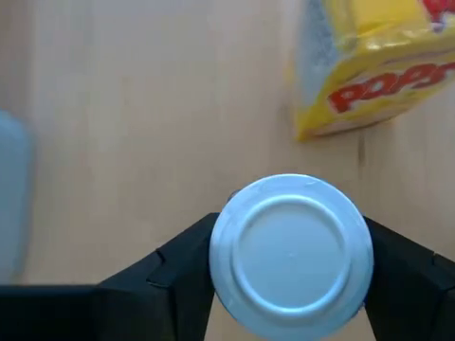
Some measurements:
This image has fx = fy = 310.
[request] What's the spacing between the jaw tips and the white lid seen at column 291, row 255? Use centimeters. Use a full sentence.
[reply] The white lid seen at column 291, row 255 sits 2.8 cm from the gripper's fingertips.
